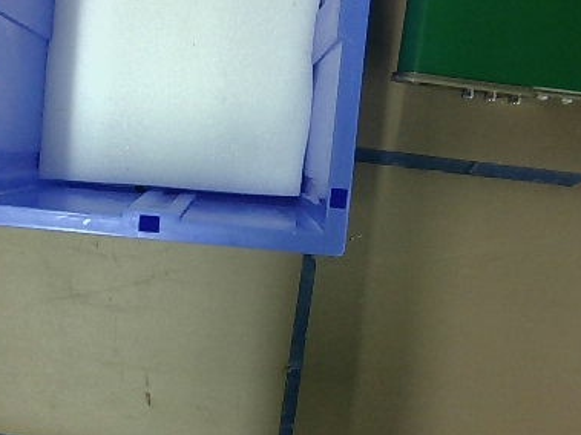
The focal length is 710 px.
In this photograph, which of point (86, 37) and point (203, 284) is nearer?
point (86, 37)

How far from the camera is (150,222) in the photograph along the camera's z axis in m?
0.35

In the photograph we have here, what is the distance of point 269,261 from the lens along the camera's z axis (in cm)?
50.3

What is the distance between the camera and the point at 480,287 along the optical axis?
0.52 meters

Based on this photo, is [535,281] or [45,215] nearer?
[45,215]

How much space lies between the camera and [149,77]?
1.467 feet

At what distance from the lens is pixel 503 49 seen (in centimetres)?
42.7

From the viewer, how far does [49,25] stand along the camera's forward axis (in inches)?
17.18

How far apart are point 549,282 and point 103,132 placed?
0.33m

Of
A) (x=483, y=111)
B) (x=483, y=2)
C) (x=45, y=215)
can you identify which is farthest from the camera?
(x=483, y=111)

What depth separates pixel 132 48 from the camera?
1.458ft

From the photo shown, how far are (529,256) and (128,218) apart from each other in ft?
0.98

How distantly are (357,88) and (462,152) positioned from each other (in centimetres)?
16.6

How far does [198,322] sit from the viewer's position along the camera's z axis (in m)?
0.50

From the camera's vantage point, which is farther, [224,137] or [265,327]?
[265,327]

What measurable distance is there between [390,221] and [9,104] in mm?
264

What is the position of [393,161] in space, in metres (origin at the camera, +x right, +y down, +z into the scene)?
(0.071, -0.039, 0.501)

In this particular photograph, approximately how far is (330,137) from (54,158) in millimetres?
187

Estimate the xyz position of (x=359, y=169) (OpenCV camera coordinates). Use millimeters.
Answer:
(48, -34, 500)

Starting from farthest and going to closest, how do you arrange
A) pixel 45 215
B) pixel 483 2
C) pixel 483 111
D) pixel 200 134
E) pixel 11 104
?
pixel 483 111
pixel 200 134
pixel 483 2
pixel 11 104
pixel 45 215

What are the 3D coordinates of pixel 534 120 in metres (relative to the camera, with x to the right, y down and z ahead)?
(0.167, -0.067, 0.504)

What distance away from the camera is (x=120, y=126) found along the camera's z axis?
17.66 inches
